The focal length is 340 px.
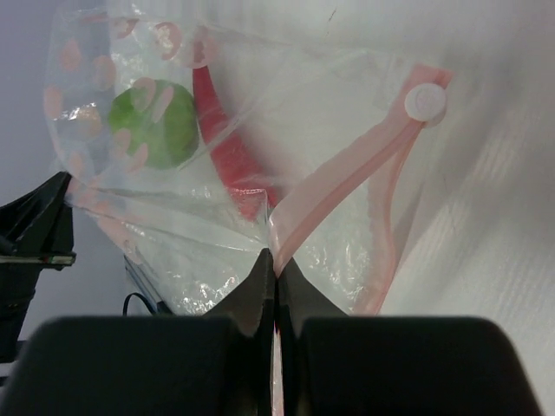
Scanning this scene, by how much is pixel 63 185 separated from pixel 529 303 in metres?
0.374

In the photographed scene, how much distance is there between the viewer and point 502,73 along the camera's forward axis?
0.143m

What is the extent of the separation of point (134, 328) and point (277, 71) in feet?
0.834

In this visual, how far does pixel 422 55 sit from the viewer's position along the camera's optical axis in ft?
0.546

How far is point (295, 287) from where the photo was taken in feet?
0.320

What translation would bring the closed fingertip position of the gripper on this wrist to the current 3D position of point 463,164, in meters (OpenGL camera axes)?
(0.090, 0.042, -0.013)

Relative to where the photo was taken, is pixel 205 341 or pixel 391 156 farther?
pixel 391 156

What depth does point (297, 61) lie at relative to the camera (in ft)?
0.782

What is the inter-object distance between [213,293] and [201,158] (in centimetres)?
14.2

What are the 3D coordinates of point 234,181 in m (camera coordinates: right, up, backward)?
(-0.044, 0.028, -0.321)

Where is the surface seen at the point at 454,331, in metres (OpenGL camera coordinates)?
(0.017, -0.012, -0.033)

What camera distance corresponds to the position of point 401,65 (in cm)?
17.6

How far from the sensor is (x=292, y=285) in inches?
3.90

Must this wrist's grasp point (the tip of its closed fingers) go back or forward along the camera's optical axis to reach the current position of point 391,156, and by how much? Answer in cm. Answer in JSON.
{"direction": "forward", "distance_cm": 4.3}

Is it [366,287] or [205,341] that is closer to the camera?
[205,341]

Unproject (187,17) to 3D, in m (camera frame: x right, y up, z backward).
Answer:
(-0.096, 0.199, -0.345)

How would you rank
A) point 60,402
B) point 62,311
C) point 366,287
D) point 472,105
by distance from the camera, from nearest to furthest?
point 60,402, point 472,105, point 366,287, point 62,311

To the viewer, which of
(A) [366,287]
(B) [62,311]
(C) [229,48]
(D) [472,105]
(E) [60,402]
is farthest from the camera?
(B) [62,311]

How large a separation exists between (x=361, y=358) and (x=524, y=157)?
15.2 cm

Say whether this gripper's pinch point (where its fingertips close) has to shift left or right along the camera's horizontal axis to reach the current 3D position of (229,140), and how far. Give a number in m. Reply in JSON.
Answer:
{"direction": "left", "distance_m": 0.047}

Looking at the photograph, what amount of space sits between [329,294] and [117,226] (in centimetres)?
22.7

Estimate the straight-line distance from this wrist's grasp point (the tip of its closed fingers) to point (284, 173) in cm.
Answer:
13.5

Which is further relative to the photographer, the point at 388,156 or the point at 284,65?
the point at 284,65

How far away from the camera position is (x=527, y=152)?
0.464 feet

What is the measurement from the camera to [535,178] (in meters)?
0.141

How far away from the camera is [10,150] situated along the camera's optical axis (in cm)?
54.5

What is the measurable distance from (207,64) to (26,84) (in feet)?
1.258
